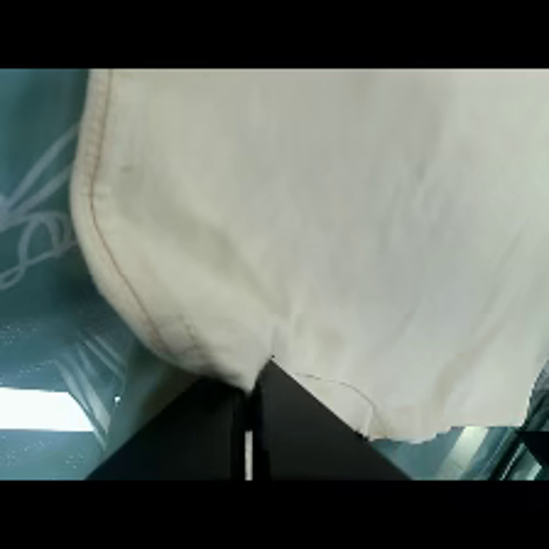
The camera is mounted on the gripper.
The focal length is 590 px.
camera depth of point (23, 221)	12cm
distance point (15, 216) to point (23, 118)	2cm
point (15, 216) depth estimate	12cm
